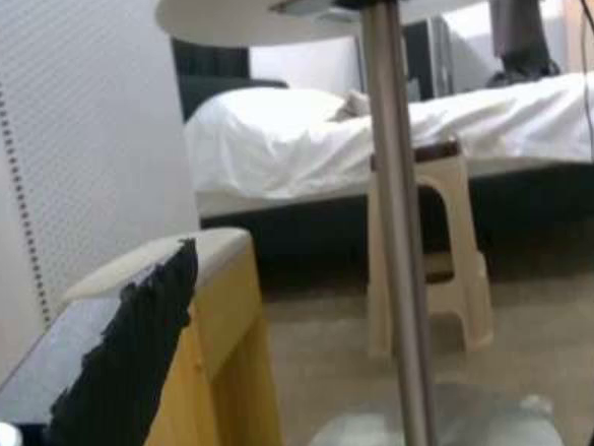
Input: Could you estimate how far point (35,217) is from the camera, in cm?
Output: about 108.8 cm
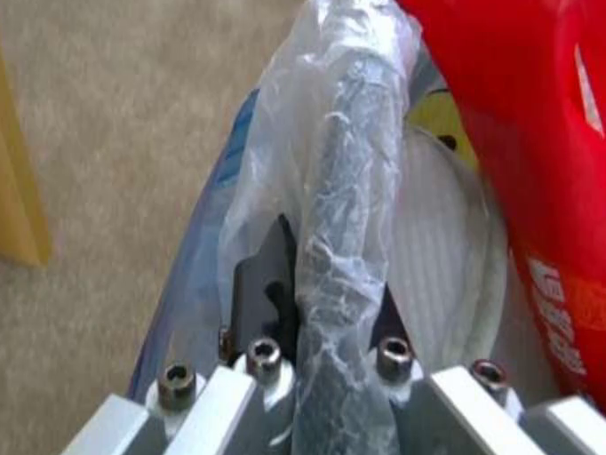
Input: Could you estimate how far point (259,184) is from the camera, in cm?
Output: about 12.1 cm
